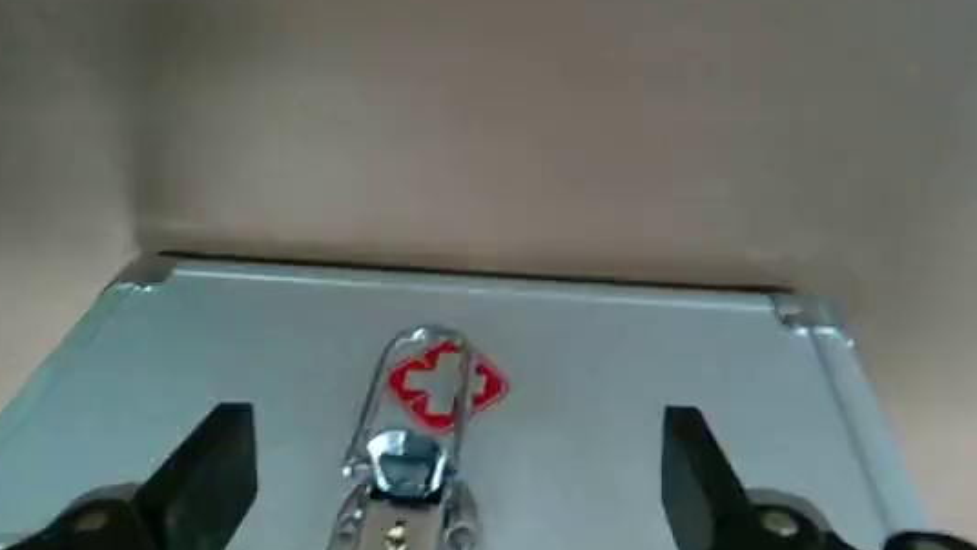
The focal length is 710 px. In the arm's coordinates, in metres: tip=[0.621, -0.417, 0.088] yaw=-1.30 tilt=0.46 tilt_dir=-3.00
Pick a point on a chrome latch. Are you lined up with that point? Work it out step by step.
Chrome latch: pixel (401, 547)
Going straight down, the gripper lands at: (496, 193)
Error right in the image ≈ -0.011 m
Error up in the image ≈ -0.019 m
Image right, in the arm's axes = (cos(yaw), sin(yaw)) = (cos(-1.30), sin(-1.30)) = (0.267, -0.964)
Image up, in the arm's axes = (-sin(yaw), cos(yaw)) = (0.964, 0.267)
Move = error right * image right + error up * image up = -0.011 * (0.267, -0.964) + (-0.019) * (0.964, 0.267) = (-0.021, 0.006) m
Goal = tip + move = (0.621, -0.417) + (-0.021, 0.006) = (0.600, -0.411) m
Distance to move = sqrt((-0.021)^2 + 0.006^2) = 0.022 m
Lined up (within 0.02 m)? 0.022 >= 0.02, so no
